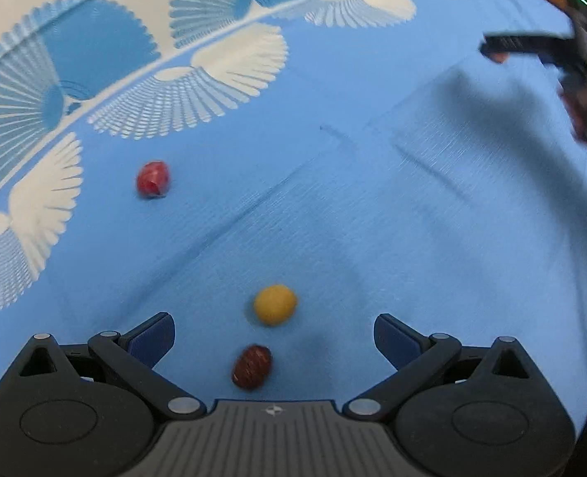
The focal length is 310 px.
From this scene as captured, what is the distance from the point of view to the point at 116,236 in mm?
234

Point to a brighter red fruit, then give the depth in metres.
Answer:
(153, 179), 0.233 metres

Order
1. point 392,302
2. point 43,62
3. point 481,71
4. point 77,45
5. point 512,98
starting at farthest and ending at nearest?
1. point 481,71
2. point 512,98
3. point 77,45
4. point 43,62
5. point 392,302

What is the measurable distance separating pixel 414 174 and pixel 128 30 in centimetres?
36.4

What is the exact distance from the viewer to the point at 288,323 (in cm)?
19.5

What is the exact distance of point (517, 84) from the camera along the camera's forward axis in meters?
0.29

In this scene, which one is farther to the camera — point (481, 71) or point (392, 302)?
point (481, 71)

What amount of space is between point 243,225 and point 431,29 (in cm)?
40.5

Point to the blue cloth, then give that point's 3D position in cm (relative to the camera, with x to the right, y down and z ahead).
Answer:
(368, 234), at (5.4, -0.3, 21.7)

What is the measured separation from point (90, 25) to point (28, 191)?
212mm

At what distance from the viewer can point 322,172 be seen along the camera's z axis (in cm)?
24.4

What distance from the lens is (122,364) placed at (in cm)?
7.1

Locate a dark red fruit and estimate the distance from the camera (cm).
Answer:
(251, 366), 17.3 cm

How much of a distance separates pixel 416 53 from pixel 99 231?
40.9 centimetres

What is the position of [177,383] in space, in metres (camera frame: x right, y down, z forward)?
(-0.078, 0.099, 0.182)

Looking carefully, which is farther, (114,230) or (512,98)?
(512,98)

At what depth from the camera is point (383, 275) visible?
0.20 m

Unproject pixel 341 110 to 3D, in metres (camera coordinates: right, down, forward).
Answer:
(0.047, -0.122, 0.274)

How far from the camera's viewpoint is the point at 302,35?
0.34 metres

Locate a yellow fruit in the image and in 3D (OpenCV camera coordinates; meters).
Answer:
[275,304], at (-0.011, 0.041, 0.187)

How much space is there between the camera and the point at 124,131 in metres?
0.29
